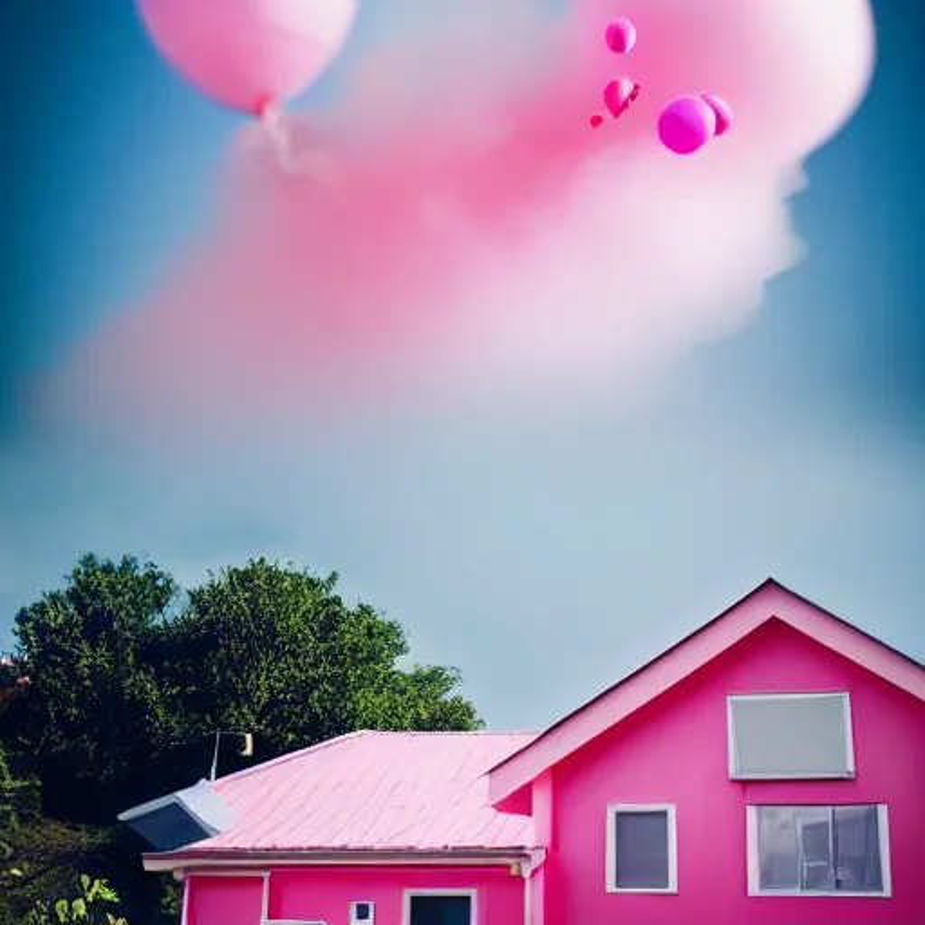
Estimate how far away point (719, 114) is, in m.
11.617
